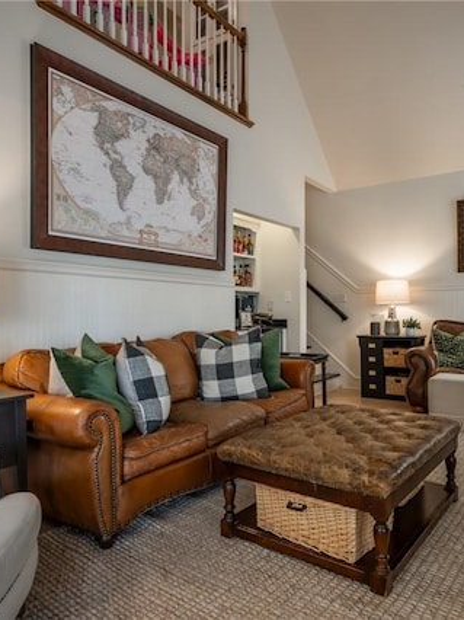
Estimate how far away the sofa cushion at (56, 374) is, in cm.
215.0
